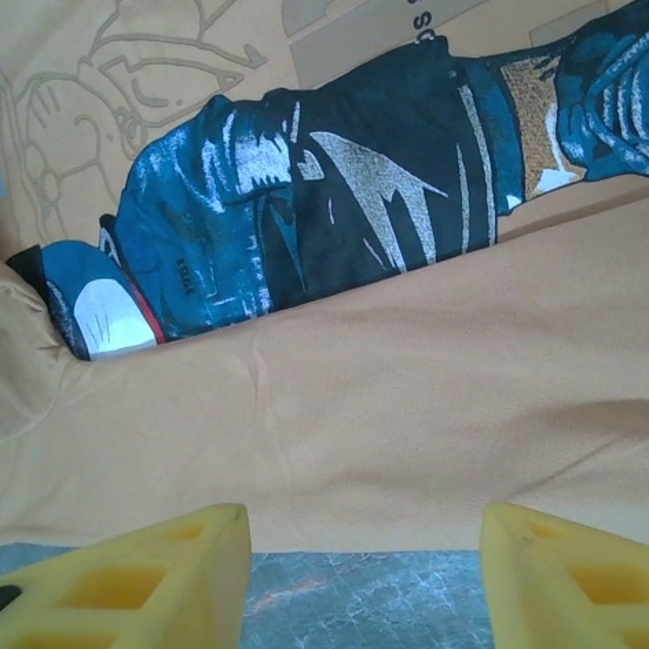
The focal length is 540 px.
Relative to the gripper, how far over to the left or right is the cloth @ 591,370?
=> right: 6.9 cm
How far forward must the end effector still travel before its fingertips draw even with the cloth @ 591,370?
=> 7.2 cm
